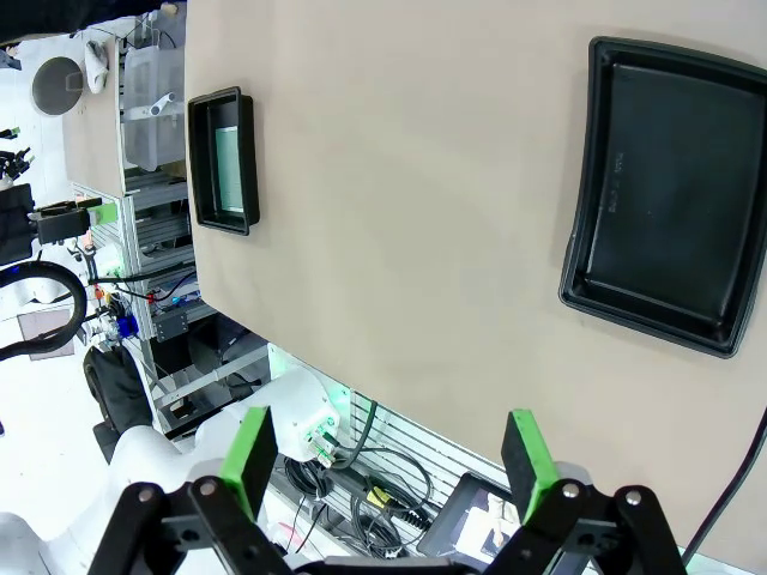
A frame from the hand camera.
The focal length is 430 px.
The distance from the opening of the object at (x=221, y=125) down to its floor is 2.8 cm.
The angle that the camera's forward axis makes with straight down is 43°.
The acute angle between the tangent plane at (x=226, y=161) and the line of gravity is 90°.
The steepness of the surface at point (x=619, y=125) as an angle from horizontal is 3°.
